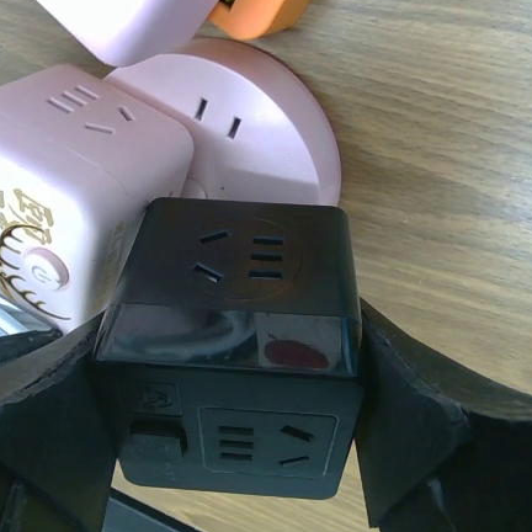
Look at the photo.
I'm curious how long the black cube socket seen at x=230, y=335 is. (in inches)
roughly 3.1 in
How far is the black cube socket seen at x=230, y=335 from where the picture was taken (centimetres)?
roughly 10.5 cm
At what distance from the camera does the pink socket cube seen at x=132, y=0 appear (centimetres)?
roughly 10.2 cm
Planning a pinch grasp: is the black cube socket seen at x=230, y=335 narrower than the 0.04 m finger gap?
nope
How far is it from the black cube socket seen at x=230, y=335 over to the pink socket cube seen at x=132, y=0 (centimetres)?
roughly 7.4 cm
